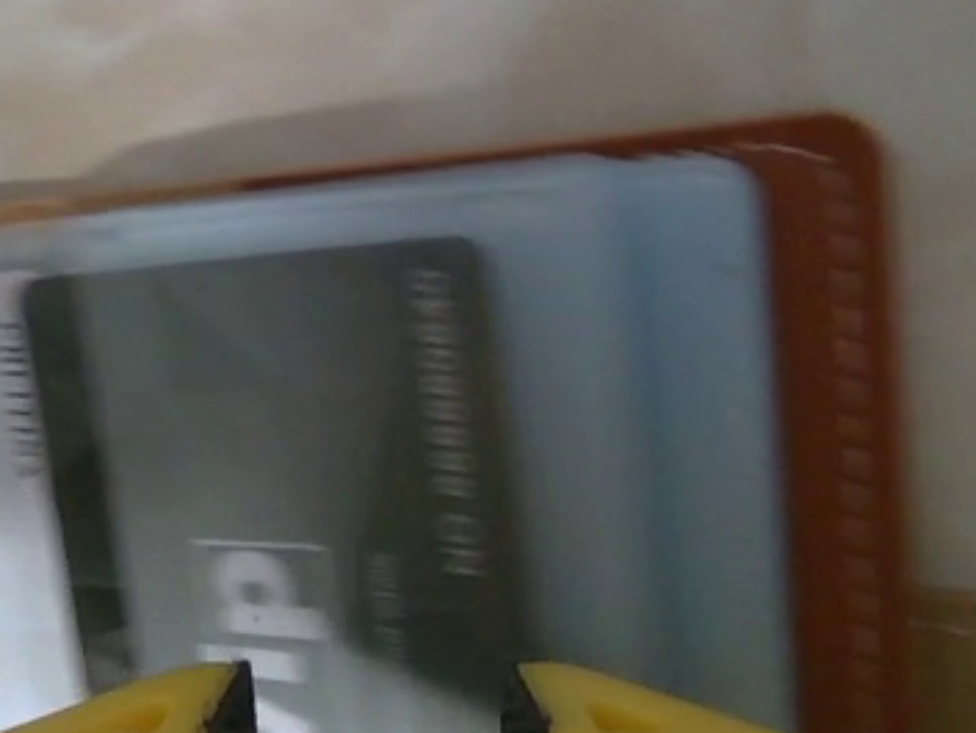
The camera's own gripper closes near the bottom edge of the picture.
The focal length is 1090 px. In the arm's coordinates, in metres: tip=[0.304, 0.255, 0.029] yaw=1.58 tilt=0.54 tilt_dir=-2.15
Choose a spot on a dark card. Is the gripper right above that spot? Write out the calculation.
Dark card: pixel (294, 463)
Going straight down, the gripper lands at: (418, 675)
Error right in the picture ≈ -0.013 m
Error up in the picture ≈ 0.019 m
Picture right, in the arm's axes = (cos(yaw), sin(yaw)) = (cos(1.58), sin(1.58)) = (-0.009, 1.000)
Picture up, in the arm's axes = (-sin(yaw), cos(yaw)) = (-1.000, -0.009)
Move = error right × picture right + error up × picture up = -0.013 × (-0.009, 1.000) + 0.019 × (-1.000, -0.009) = (-0.019, -0.013) m
Goal = tip + move = (0.304, 0.255) + (-0.019, -0.013) = (0.285, 0.242) m
Length of the move = √((-0.019)² + (-0.013)²) = 0.023 m
Lined up (within 0.02 m)? 0.023 ≥ 0.02, so no
